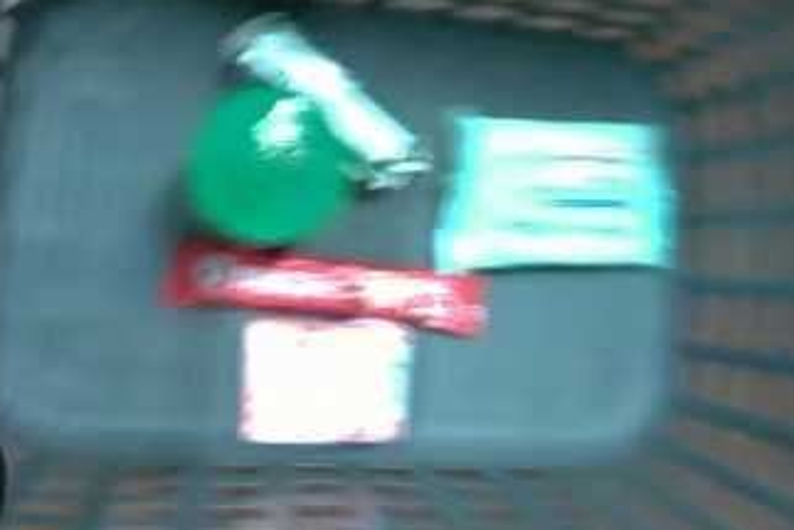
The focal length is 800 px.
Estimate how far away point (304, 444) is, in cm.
38.8
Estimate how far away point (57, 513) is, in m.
0.30
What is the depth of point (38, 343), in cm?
36.8
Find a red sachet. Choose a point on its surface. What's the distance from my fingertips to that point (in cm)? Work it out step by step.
Where the fingertips would meet: pixel (407, 445), depth ≈ 9.5 cm
Red sachet: pixel (225, 274), depth ≈ 38.9 cm
Forward = object depth - fingertip depth = 38.9 - 9.5 = 29.4 cm
Right of the fingertips ≈ -9.2 cm
Down from the fingertips ≈ 2.1 cm
Total distance = sqrt(forward^2 + right^2 + down^2) = sqrt(29.4^2 + (-9.2)^2 + 2.1^2) = 30.9 cm
